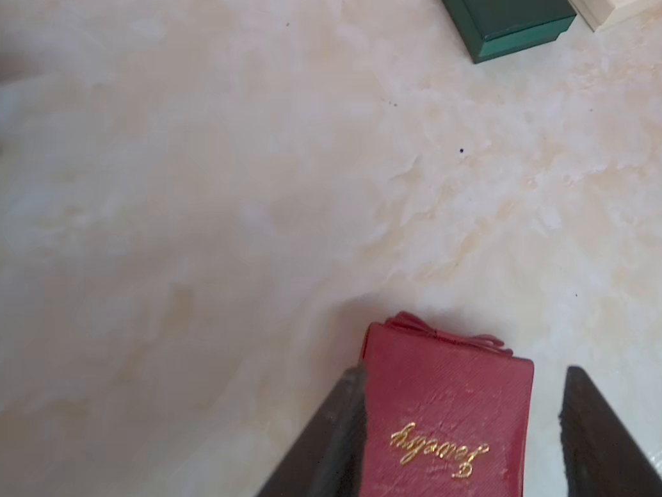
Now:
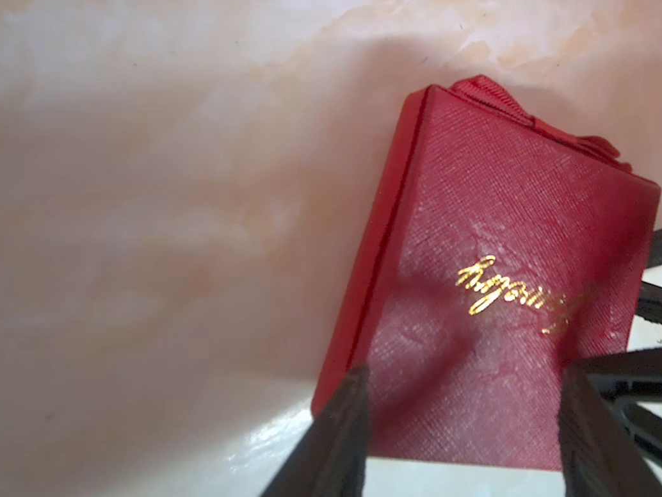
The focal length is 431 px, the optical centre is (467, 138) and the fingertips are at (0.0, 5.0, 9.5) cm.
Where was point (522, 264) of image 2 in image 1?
[435, 428]
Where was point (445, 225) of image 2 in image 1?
[381, 406]
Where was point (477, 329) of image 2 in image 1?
[407, 475]
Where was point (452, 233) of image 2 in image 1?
[386, 411]
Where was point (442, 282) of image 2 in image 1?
[382, 443]
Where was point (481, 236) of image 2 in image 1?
[405, 411]
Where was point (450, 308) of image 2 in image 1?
[388, 461]
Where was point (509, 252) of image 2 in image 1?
[425, 420]
